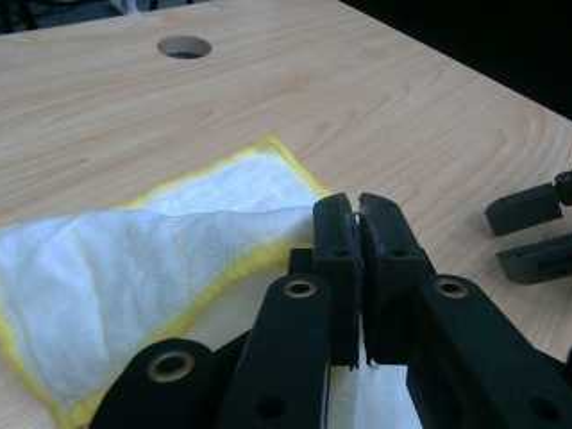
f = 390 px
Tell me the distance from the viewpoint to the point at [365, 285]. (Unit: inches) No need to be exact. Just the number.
3
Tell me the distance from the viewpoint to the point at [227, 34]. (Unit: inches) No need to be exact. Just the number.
16
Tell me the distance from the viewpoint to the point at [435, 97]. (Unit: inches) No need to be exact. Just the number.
14
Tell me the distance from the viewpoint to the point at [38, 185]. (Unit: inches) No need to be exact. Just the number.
10
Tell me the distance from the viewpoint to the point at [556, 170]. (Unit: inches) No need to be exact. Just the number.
12
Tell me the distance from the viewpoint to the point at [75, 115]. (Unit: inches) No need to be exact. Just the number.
11
